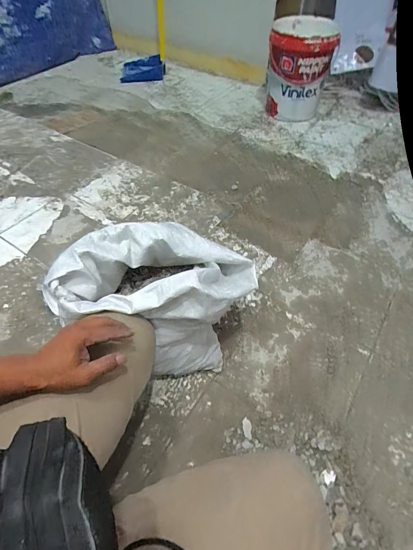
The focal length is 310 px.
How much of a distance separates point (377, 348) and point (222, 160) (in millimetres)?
987

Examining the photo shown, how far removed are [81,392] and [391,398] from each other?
2.246 ft

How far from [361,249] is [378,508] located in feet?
2.327

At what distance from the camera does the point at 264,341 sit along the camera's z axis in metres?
0.829

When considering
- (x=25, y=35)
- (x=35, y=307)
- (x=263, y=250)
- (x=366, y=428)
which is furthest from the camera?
(x=25, y=35)

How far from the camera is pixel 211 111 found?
1.714 metres

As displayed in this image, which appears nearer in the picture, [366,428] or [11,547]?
[11,547]

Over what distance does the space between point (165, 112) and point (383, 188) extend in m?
1.129

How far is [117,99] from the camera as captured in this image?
5.854ft

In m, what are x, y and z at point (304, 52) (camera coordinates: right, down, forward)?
(0.418, -0.946, 1.329)

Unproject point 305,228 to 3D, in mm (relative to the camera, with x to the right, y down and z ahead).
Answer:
(351, -164, 1111)

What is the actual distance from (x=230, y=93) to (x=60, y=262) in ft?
5.226

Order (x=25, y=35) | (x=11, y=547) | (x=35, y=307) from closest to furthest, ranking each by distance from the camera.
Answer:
(x=11, y=547) < (x=35, y=307) < (x=25, y=35)

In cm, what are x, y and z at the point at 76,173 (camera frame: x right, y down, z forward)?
(-54.9, -43.1, 132.2)

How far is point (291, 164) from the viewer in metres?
1.357

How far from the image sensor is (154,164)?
139.6 centimetres

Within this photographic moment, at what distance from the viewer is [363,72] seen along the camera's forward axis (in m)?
1.742

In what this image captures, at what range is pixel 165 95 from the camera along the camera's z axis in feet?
5.827

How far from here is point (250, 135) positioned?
59.61 inches

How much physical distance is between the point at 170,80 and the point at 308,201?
4.373ft

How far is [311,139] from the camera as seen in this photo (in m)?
1.485

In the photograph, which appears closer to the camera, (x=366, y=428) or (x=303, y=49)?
(x=366, y=428)

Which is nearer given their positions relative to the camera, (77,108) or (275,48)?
(275,48)
